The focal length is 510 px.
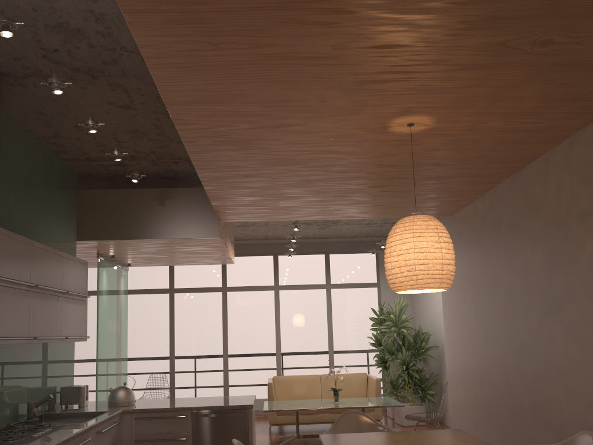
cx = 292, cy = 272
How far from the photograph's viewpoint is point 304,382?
8606 millimetres

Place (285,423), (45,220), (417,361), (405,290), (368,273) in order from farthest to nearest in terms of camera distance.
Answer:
(368,273)
(417,361)
(285,423)
(45,220)
(405,290)

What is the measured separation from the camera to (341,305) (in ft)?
32.9

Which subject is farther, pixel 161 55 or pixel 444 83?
pixel 444 83

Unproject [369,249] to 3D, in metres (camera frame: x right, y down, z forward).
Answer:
(1.53, -0.45, 10.15)

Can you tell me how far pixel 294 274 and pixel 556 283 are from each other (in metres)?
6.69

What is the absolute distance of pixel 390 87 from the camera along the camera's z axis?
266cm

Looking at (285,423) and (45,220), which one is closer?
(45,220)

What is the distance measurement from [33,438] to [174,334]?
21.3 ft

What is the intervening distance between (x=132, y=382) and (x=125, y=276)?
3.02m

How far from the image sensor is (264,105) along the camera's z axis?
2818 mm

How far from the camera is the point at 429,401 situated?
8309 mm

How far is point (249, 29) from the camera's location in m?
2.12

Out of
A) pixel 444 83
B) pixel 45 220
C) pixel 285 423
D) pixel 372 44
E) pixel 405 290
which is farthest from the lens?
pixel 285 423

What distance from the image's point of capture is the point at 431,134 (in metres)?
3.32

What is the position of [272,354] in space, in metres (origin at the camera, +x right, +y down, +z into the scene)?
(-0.39, 1.60, 9.87)

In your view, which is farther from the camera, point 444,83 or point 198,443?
point 198,443

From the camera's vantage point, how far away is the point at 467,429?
17.8 ft

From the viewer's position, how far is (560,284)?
3604 millimetres

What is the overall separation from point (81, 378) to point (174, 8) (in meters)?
9.01

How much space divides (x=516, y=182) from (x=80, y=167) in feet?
14.3

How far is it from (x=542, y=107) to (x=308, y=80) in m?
1.43

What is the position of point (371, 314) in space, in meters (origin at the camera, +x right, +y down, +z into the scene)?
(1.55, 0.84, 10.04)
